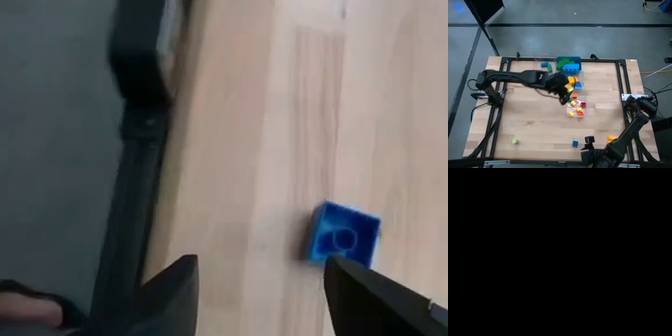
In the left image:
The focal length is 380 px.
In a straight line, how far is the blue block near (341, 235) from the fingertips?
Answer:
It measures 99 mm.
